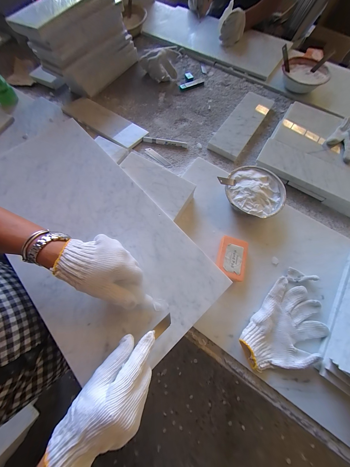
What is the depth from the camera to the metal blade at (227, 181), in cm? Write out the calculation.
Edge pixels: (218, 179), (236, 182)
Physical span across the line of sight ≈ 4.5 cm
Apparent span = √((236 - 218)² + (182 - 179)²) = 18 px
Focal length ≈ 150 px
Depth = focal length × physical span / apparent span = 150 × 4.5 / 18 = 37.5 cm
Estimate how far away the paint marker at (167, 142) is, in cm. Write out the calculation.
Edge pixels: (142, 138), (187, 145)
Physical span across the line of sight ≈ 14.5 cm
Apparent span = √((187 - 142)² + (145 - 138)²) = 46 px
Depth = focal length × physical span / apparent span = 150 × 14.5 / 46 = 47.3 cm
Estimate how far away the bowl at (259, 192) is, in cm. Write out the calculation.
Edge pixels: (225, 192), (285, 192)
Physical span across the line of sight ≈ 15.8 cm
Apparent span = 285 - 225 = 60 px
Depth = focal length × physical span / apparent span = 150 × 15.8 / 60 = 39.5 cm
